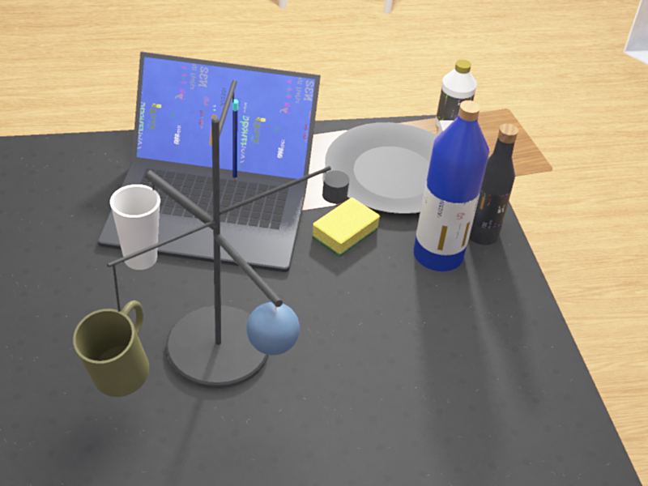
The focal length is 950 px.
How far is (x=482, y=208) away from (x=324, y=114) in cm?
142.9

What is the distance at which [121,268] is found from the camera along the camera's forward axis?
1559 mm

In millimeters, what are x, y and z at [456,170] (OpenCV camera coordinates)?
(203, -111, 1453)

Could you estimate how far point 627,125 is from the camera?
9.968 feet

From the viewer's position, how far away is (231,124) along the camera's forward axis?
1.707m

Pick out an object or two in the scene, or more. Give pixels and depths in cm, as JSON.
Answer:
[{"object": "laptop", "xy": [186, 155], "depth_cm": 172.6}, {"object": "bottle", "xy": [455, 91], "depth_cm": 182.1}]

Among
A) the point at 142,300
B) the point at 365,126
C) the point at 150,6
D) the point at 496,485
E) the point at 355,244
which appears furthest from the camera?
the point at 150,6

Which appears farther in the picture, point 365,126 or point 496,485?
point 365,126

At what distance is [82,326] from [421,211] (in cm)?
61.2

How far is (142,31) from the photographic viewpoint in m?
3.237

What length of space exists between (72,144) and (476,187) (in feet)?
2.548

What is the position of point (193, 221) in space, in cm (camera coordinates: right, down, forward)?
(-22.4, -3.7, 163.3)

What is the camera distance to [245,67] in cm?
168.3

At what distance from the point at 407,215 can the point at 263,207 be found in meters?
0.260

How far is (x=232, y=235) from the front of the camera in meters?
1.615

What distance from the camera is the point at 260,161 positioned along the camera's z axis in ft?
5.639

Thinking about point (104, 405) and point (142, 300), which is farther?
point (142, 300)

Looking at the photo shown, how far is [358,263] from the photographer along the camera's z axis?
160.6 cm
